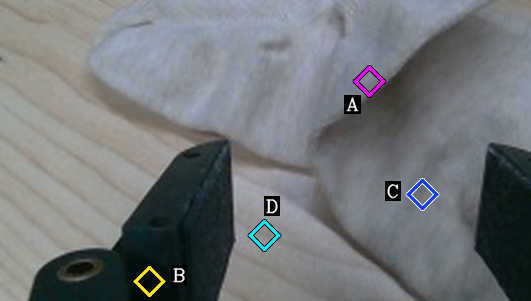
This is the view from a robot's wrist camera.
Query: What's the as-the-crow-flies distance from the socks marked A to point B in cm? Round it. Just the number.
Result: 9
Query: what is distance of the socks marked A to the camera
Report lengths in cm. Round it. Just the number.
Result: 14
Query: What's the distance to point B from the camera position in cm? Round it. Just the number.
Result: 7
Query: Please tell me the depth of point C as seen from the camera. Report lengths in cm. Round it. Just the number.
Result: 14
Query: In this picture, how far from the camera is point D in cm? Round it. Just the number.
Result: 15
